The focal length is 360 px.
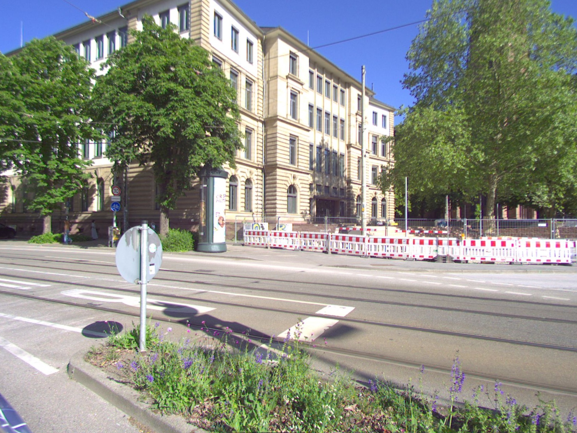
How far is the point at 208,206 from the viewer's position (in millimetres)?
19194

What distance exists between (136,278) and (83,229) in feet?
88.6

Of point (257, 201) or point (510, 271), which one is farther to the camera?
point (257, 201)

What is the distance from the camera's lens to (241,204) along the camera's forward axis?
31.9m

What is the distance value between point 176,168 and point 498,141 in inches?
980

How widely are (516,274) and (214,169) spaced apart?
46.8ft

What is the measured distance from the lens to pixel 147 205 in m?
28.7

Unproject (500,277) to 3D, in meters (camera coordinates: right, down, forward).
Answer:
(6.68, 1.86, 11.61)

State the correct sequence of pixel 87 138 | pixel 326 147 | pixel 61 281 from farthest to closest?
pixel 326 147 → pixel 87 138 → pixel 61 281

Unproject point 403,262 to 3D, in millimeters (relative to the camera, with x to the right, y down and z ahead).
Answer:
(4998, 1951, 15867)

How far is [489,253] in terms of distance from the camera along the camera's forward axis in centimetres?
2267

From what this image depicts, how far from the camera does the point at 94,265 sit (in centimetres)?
1291

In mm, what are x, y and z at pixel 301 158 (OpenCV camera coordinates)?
(1335, -5841, 37108)

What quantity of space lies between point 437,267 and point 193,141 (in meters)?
14.3

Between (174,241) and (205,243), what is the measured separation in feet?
5.98

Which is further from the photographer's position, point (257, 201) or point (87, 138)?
point (257, 201)

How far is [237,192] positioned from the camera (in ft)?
104

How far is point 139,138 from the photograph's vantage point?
20.6 meters

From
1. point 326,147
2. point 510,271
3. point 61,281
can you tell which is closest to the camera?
point 61,281

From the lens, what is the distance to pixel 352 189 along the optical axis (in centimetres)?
4602

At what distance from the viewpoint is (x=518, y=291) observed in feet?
28.7

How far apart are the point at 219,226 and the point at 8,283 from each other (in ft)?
36.6

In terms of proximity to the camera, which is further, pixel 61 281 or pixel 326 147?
pixel 326 147
